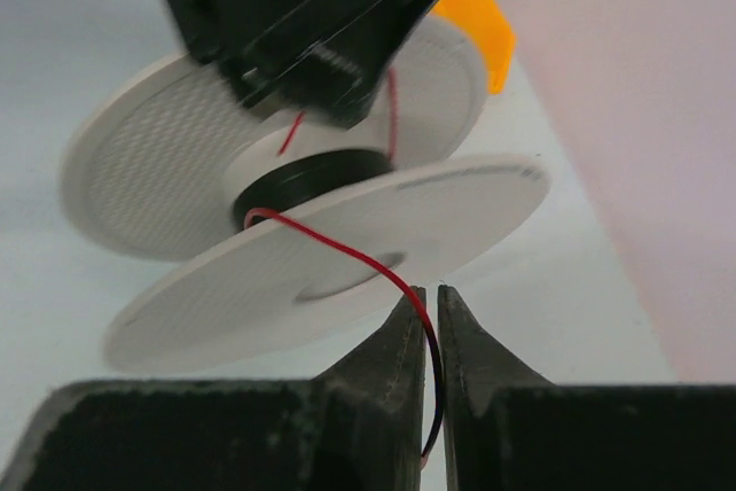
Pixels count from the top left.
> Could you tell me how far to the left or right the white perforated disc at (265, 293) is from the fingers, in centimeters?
Approximately 6.2 centimeters to the left.
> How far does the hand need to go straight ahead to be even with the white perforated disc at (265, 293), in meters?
It's 0.020 meters.
